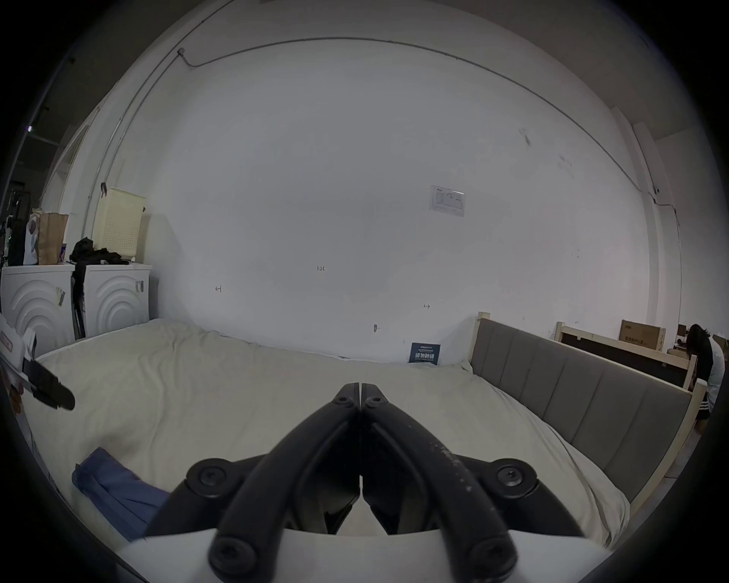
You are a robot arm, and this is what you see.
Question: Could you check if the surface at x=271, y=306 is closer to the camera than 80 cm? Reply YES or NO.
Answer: NO

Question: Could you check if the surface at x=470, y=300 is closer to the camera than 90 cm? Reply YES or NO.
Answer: NO

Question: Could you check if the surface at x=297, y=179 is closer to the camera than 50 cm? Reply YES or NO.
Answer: NO

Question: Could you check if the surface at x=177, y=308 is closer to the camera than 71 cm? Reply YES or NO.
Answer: NO

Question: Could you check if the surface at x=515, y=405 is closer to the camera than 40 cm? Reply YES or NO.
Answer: NO

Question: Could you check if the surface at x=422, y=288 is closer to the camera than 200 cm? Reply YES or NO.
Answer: YES

